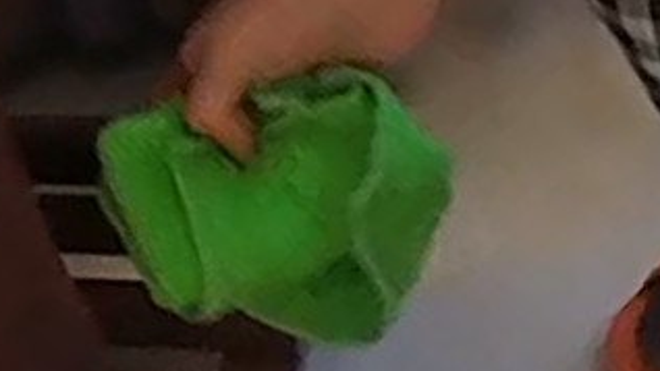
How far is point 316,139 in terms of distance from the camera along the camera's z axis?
19.89 inches

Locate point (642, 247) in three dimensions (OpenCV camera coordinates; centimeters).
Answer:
(19.1, 3.8, 84.9)

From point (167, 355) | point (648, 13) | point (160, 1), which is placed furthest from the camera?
point (160, 1)

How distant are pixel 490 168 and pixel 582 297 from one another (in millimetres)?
96

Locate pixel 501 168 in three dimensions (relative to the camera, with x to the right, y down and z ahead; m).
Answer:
(0.106, -0.010, 0.849)

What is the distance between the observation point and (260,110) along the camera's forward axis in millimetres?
512

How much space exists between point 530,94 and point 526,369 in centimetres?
17.0

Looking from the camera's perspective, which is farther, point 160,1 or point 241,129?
point 160,1

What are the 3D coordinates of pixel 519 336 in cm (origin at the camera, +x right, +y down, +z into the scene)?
(11.4, 9.1, 83.2)

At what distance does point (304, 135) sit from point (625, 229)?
0.40 m

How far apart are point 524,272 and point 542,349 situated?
0.05m

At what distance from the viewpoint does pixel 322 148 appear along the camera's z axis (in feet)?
1.65

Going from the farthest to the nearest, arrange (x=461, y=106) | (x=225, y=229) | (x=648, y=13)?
(x=461, y=106) → (x=225, y=229) → (x=648, y=13)

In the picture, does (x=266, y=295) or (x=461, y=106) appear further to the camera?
(x=461, y=106)

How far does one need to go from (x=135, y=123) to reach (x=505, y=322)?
393mm

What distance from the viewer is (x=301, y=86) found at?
51.4 cm

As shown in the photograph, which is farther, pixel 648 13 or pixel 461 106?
pixel 461 106

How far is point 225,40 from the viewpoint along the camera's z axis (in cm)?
48.5

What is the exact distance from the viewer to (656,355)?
2.390 ft

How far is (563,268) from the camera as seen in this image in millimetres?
845

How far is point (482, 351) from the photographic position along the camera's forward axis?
0.83 meters

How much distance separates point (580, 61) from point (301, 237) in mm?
414

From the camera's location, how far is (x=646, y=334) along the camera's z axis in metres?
0.74
